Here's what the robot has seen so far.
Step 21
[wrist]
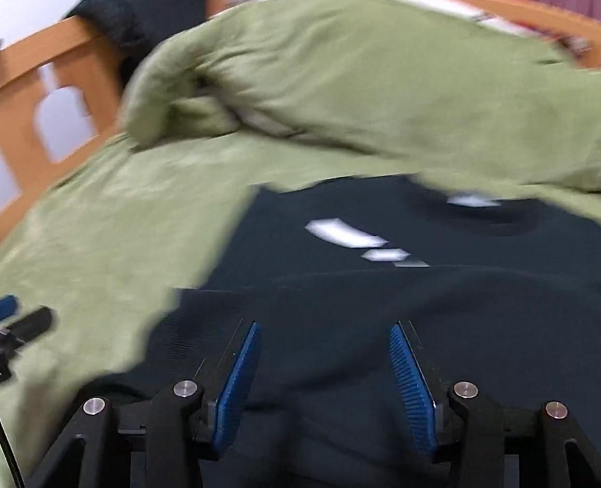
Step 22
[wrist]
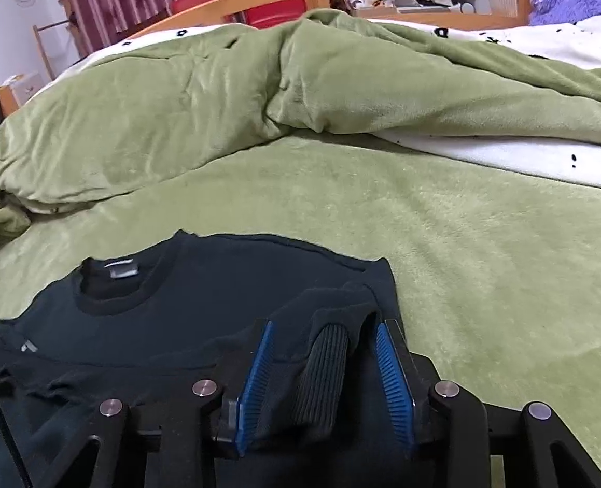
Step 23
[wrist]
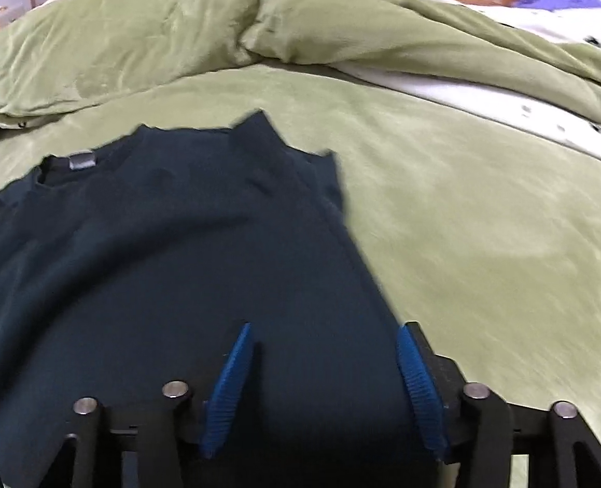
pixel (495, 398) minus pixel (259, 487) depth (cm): -3
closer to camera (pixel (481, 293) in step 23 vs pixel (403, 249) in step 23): pixel (481, 293) in step 23
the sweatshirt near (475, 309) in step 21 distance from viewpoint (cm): 22
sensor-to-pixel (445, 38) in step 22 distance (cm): 38
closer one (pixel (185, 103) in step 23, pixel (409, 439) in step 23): pixel (409, 439) in step 23
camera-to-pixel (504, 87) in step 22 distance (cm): 28
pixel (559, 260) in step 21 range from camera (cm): 24
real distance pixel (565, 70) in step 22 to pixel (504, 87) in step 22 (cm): 12
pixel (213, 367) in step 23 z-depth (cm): 9
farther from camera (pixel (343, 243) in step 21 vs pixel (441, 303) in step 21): pixel (343, 243) in step 21
